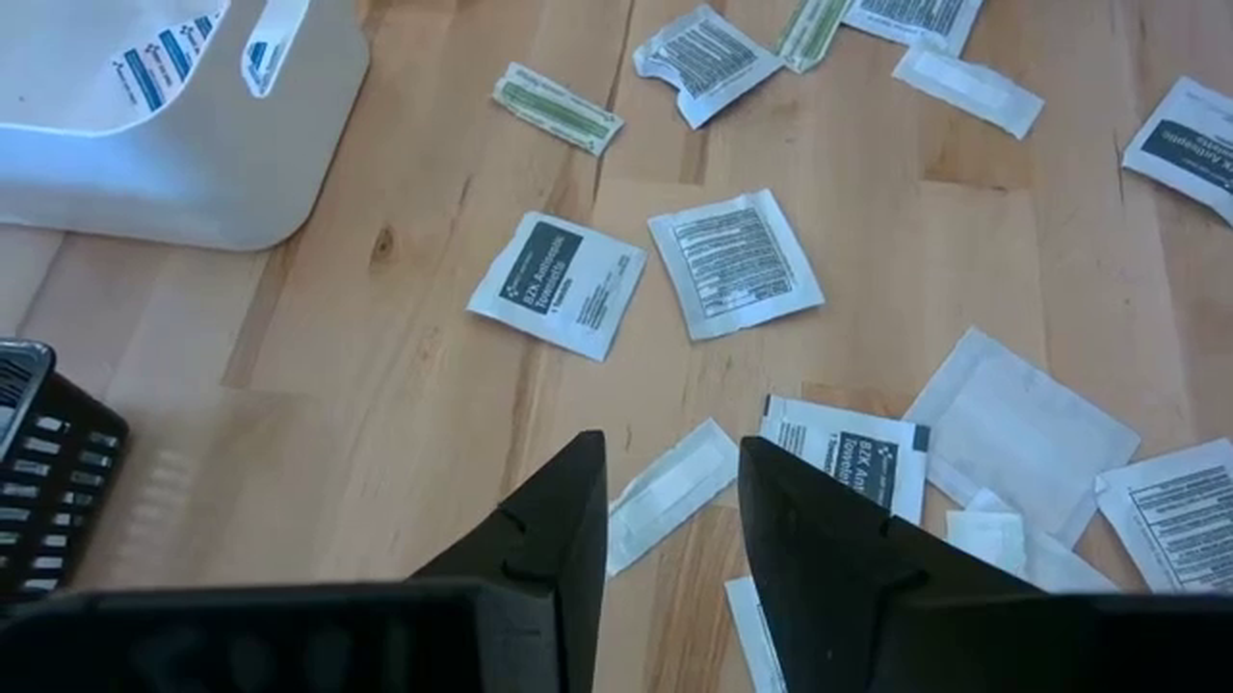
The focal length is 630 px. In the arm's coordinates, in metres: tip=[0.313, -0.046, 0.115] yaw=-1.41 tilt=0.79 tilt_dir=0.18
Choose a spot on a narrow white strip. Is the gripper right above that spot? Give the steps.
Narrow white strip: at (663, 493)
Going straight down, the gripper lands at: (658, 548)
Error right in the picture: about 0.002 m
Error up in the picture: about 0.018 m
Picture right, in the arm's axes = (cos(yaw), sin(yaw)) = (cos(-1.41), sin(-1.41)) = (0.160, -0.987)
Picture up, in the arm's axes = (-sin(yaw), cos(yaw)) = (0.987, 0.160)
Move = error right * picture right + error up * picture up = 0.002 * (0.160, -0.987) + 0.018 * (0.987, 0.160) = (0.018, 0.001) m
Target = tip + move = (0.313, -0.046) + (0.018, 0.001) = (0.331, -0.045) m
Distance to move = sqrt(0.018^2 + 0.001^2) = 0.018 m
Lined up (within 0.02 m)? 0.018 < 0.02, so yes
